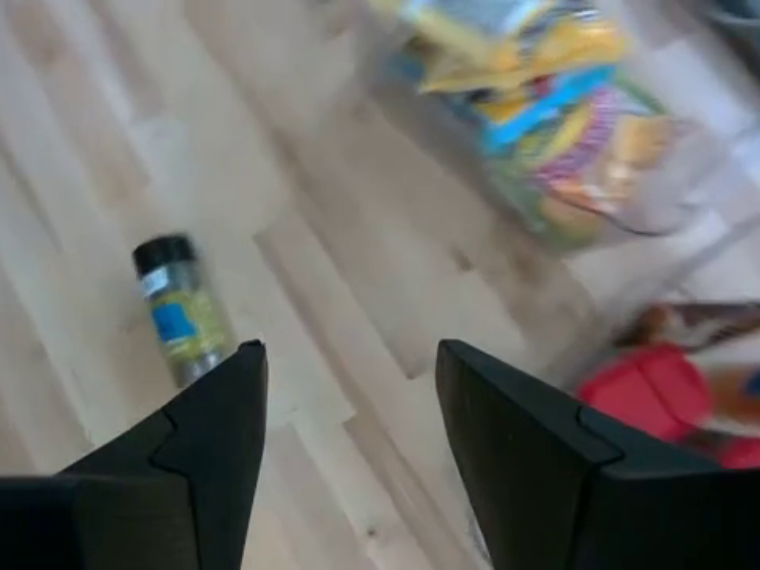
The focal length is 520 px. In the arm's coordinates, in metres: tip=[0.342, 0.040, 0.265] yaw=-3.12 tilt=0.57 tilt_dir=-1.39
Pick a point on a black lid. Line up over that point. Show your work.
Black lid: at (167, 250)
Spot straight below the gripper: (367, 385)
Offset right in the picture ≈ -0.135 m
Offset up in the picture ≈ 0.090 m
Picture right, in the arm's axes = (cos(yaw), sin(yaw)) = (cos(-3.12), sin(-3.12)) = (-1.000, -0.022)
Picture up, in the arm's axes = (-sin(yaw), cos(yaw)) = (0.022, -1.000)
Move = offset right * picture right + offset up * picture up = -0.135 * (-1.000, -0.022) + 0.090 * (0.022, -1.000) = (0.137, -0.087) m
Target = tip + move = (0.342, 0.040) + (0.137, -0.087) = (0.479, -0.047) m
Distance to move = sqrt(0.137^2 + (-0.087)^2) = 0.162 m
Lined up to begin with (within 0.02 m)? 0.162 >= 0.02, so no
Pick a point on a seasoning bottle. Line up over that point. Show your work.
Seasoning bottle: at (184, 315)
Spot straight below the gripper: (367, 385)
Offset right in the picture ≈ -0.121 m
Offset up in the picture ≈ 0.045 m
Picture right, in the arm's axes = (cos(yaw), sin(yaw)) = (cos(-3.12), sin(-3.12)) = (-1.000, -0.022)
Picture up, in the arm's axes = (-sin(yaw), cos(yaw)) = (0.022, -1.000)
Move = offset right * picture right + offset up * picture up = -0.121 * (-1.000, -0.022) + 0.045 * (0.022, -1.000) = (0.122, -0.042) m
Target = tip + move = (0.342, 0.040) + (0.122, -0.042) = (0.464, -0.002) m
Distance to move = sqrt(0.122^2 + (-0.042)^2) = 0.129 m
Lined up to begin with (within 0.02 m)? 0.129 >= 0.02, so no
